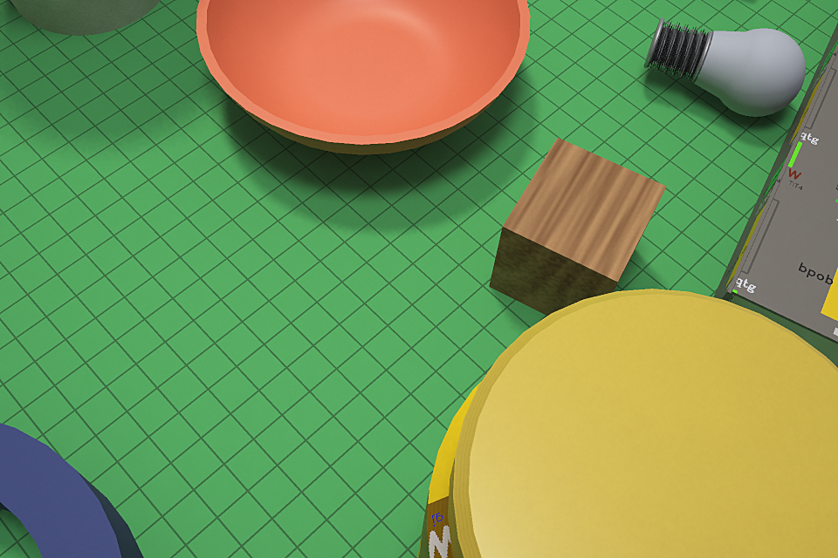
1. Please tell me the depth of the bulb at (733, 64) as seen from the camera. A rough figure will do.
26 centimetres
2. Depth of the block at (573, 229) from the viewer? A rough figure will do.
21 centimetres
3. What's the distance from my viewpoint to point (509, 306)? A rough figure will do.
24 centimetres
